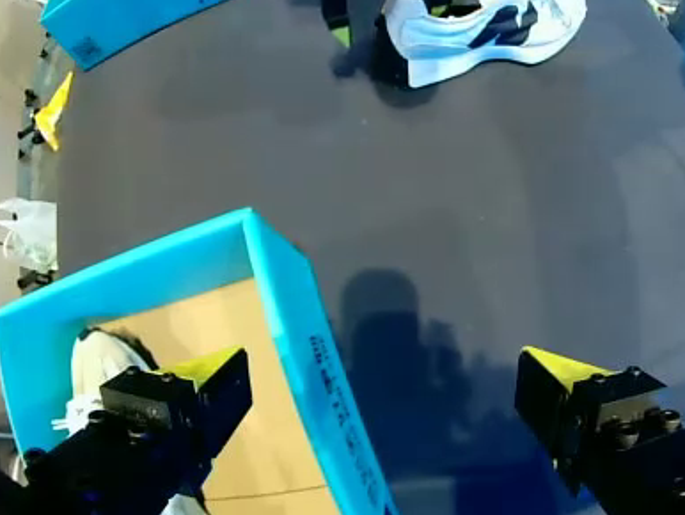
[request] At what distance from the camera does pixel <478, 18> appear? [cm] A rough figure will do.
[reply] 29 centimetres
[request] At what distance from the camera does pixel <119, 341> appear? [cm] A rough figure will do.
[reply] 32 centimetres
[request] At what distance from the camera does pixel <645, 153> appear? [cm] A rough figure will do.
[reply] 33 centimetres
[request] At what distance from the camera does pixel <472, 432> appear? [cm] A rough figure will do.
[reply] 30 centimetres
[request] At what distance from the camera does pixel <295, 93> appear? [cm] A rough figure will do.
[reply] 39 centimetres
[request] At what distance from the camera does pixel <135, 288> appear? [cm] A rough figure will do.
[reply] 28 centimetres
